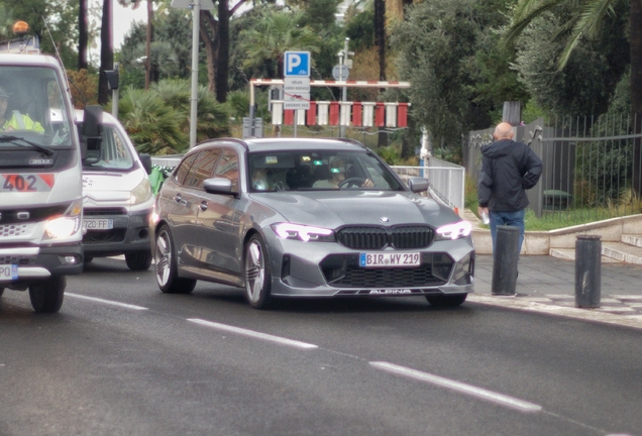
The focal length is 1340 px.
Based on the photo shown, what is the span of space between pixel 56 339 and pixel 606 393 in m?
4.18

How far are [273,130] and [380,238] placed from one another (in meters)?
51.4

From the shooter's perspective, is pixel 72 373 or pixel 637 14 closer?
pixel 72 373

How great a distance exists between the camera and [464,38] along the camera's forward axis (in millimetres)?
32062

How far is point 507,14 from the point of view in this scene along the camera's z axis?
30266mm

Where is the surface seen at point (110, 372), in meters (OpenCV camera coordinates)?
(-1.30, 0.96, 8.23)

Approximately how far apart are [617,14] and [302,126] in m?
48.3

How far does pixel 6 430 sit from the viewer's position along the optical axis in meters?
6.52

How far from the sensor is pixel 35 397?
739cm

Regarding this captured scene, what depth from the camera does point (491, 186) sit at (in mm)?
14148

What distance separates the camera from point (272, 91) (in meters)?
29.5

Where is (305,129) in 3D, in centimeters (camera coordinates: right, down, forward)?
(-79, -449, 6781)

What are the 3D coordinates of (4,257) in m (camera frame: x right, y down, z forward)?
(-2.52, 0.32, 10.62)

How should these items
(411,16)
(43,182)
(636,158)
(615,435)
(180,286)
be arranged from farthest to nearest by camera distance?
1. (411,16)
2. (636,158)
3. (180,286)
4. (43,182)
5. (615,435)

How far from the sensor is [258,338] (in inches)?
382

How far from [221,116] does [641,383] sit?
2943 centimetres

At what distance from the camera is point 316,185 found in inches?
481

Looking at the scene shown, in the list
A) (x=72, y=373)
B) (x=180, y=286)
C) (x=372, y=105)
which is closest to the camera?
(x=72, y=373)

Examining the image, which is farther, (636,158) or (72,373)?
(636,158)

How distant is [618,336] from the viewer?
33.0 ft

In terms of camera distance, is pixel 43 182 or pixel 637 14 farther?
pixel 637 14

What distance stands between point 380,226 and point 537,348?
2.17m

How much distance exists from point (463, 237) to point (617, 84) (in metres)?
13.2
